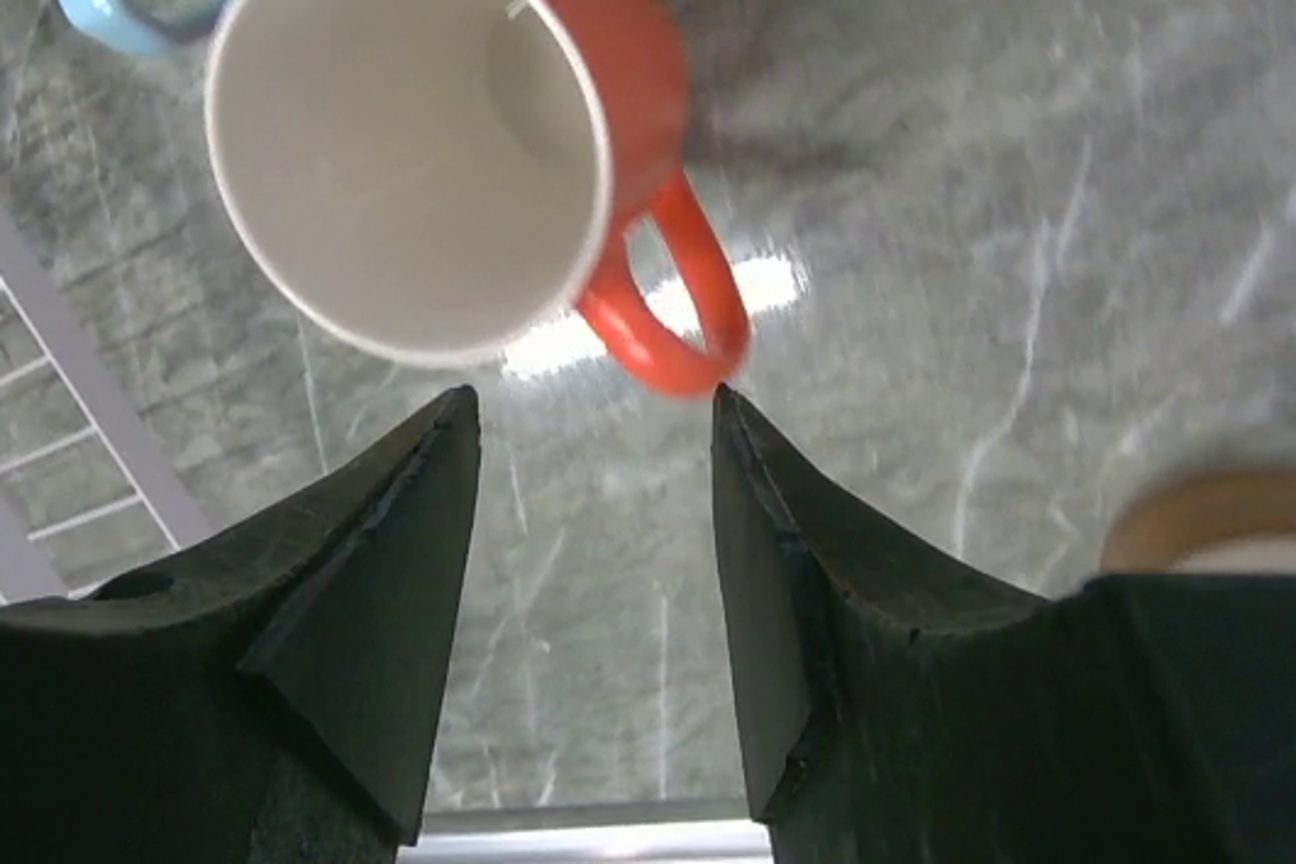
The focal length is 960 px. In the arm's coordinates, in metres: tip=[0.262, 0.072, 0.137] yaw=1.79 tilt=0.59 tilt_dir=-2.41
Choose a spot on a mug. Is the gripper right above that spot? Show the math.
Mug: at (445, 106)
Spot straight below the gripper: (702, 273)
Error right in the image ≈ -0.076 m
Error up in the image ≈ 0.028 m
Image right, in the arm's axes = (cos(yaw), sin(yaw)) = (cos(1.79), sin(1.79)) = (-0.217, 0.976)
Image up, in the arm's axes = (-sin(yaw), cos(yaw)) = (-0.976, -0.217)
Move = error right · image right + error up · image up = -0.076 · (-0.217, 0.976) + 0.028 · (-0.976, -0.217) = (-0.011, -0.080) m
Goal = tip + move = (0.262, 0.072) + (-0.011, -0.080) = (0.251, -0.008) m
Length of the move = √((-0.011)² + (-0.080)²) = 0.081 m
Lined up (within 0.02 m)? 0.081 ≥ 0.02, so no
